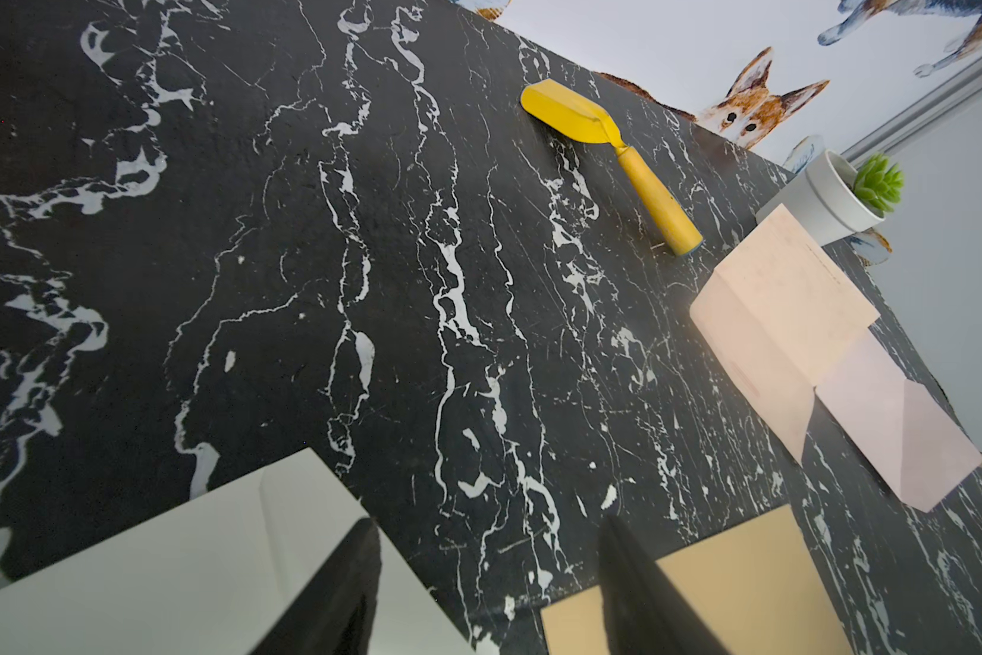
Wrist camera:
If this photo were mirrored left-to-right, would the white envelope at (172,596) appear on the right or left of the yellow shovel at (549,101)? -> Right
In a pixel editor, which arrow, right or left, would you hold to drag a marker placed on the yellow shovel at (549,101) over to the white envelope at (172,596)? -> Left
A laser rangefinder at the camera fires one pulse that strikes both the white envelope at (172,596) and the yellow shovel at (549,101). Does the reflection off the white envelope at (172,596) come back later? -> No
